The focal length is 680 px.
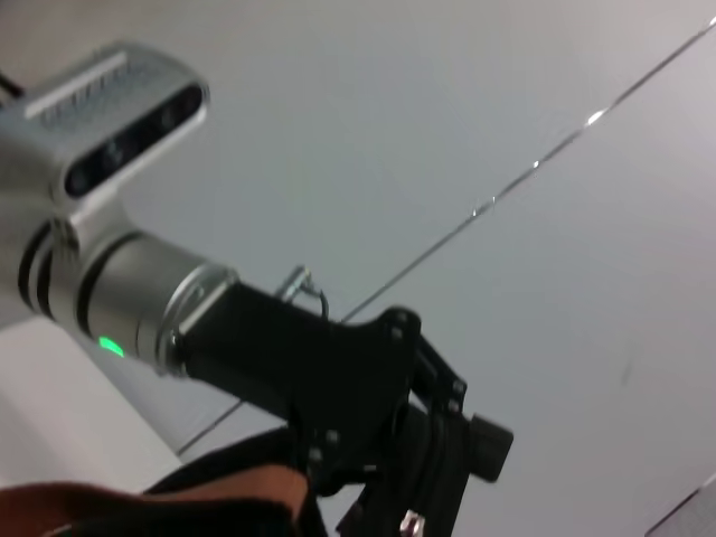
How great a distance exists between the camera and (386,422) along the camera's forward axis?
0.25 m

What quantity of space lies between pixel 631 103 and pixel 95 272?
61.9 cm

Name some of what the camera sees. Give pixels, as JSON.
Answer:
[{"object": "orange strap", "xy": [255, 486]}]

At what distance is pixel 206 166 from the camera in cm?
70.5

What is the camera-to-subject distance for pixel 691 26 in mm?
722

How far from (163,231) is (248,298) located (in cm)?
45.8

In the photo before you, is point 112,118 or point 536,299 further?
point 536,299

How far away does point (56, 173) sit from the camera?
23.6 centimetres

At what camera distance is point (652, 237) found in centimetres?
72.1

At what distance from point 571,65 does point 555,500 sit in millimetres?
460

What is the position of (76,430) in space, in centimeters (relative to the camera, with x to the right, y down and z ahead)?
(-22.9, 12.7, 54.3)

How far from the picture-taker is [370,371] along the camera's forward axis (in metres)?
0.26

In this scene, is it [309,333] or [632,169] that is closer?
[309,333]

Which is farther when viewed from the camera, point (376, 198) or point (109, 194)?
point (376, 198)

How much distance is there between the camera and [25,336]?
1.895ft

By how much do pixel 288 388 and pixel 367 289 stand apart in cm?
45.9

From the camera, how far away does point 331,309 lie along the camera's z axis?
711 millimetres

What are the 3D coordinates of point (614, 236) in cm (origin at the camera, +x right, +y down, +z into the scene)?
(26.3, -3.6, 72.0)
